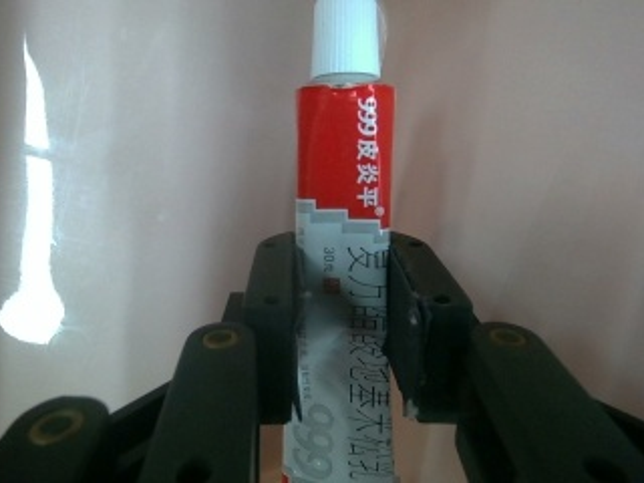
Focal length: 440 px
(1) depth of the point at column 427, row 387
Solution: approx. 0.079 m
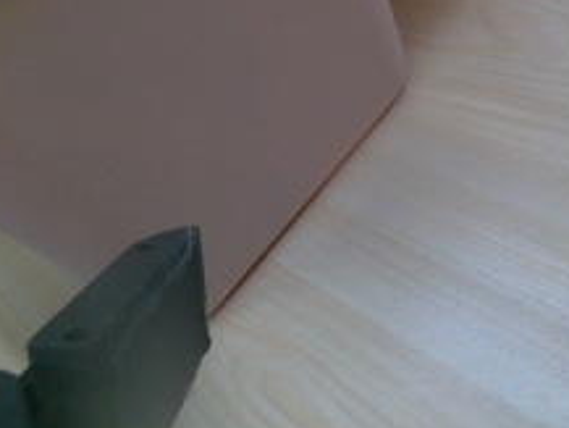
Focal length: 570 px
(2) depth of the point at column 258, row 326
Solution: approx. 0.216 m
